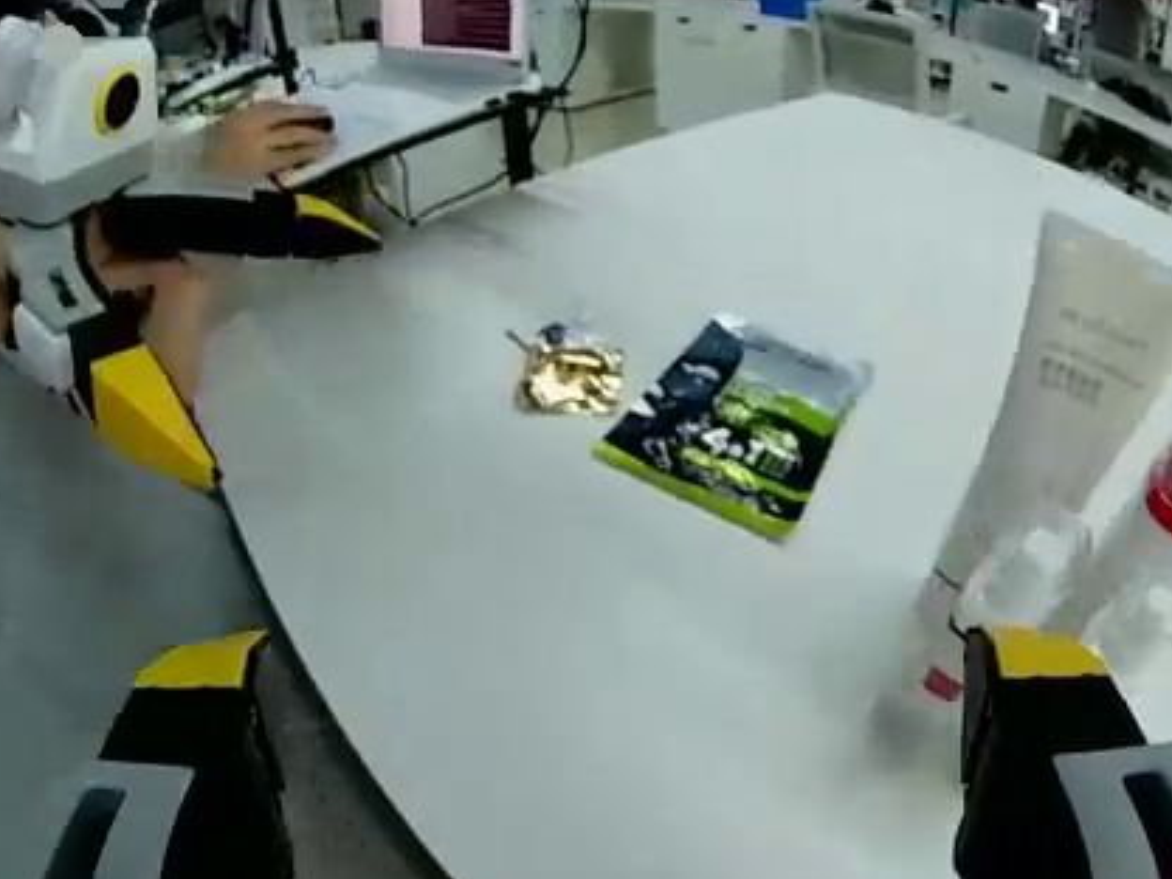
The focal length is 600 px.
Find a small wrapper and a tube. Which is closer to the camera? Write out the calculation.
Small wrapper: pixel (567, 367), depth ≈ 38.9 cm
Tube: pixel (1069, 381), depth ≈ 15.0 cm
Compare the depths: 15.0 < 38.9
Closer to the camera: tube
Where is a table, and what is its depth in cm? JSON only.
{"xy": [578, 626], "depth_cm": 25.1}
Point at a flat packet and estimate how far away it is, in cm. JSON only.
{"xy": [739, 429], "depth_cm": 34.0}
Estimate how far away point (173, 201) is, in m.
0.20
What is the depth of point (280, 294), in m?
0.50
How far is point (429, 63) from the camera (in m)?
0.60
